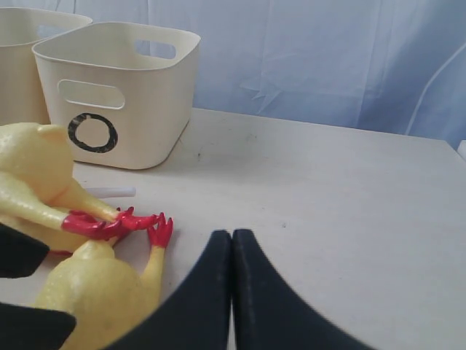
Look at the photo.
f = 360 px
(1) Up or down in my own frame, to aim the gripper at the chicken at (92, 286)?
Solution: down
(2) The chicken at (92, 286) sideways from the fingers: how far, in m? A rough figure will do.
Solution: 0.09 to the left
